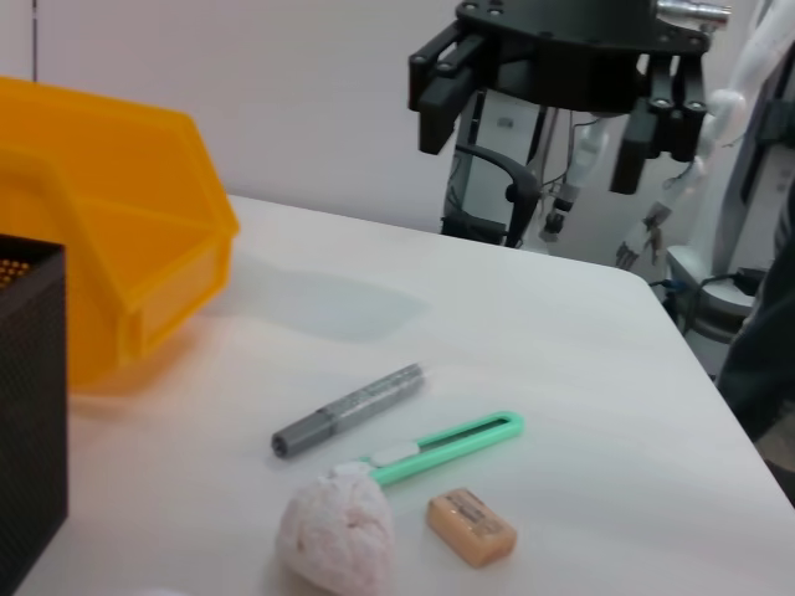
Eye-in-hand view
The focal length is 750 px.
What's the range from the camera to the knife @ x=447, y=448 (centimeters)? 35.8 centimeters
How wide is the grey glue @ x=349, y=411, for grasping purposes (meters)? 0.015 meters
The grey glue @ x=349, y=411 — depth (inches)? 14.6 inches
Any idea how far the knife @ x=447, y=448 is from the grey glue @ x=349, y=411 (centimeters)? 5.2 centimeters
